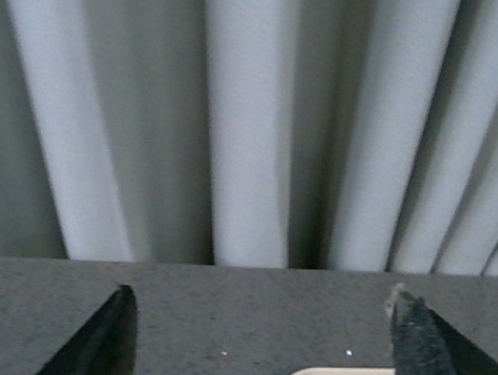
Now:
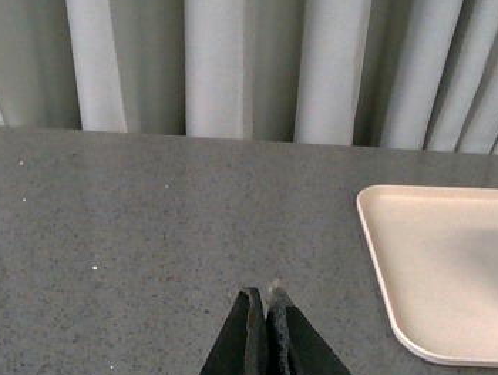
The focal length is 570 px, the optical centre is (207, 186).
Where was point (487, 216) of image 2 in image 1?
out of view
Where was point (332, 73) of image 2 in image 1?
[249, 176]
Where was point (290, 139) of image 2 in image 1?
[209, 244]
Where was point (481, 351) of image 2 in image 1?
out of view
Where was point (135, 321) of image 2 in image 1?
out of view
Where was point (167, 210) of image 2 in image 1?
out of view
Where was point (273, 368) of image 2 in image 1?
on the gripper
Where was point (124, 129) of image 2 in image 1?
out of view
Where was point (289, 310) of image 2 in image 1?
on the gripper
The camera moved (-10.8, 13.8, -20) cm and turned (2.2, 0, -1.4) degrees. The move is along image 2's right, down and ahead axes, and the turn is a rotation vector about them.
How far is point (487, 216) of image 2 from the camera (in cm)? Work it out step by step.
In image 1: out of view, so can't triangulate
Depth by eye ≈ 55.5 cm
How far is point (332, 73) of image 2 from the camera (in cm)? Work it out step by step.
In image 1: (249, 176)
Lens distortion: small
Without the rotation = (249, 176) rotated by (-2.2, 0, 1.4) degrees = (249, 199)
Parallax in y = 199 - 73 = 126 px
Pixels from centre = 199 - 186 = 13 px
Depth = (focal length · move down - pixels from centre · move ahead) / parallax = (570 · 13.8 - 13 · (-20)) / 126 = (7866 - (-260)) / 126 = 8126 / 126 = 64.5 cm
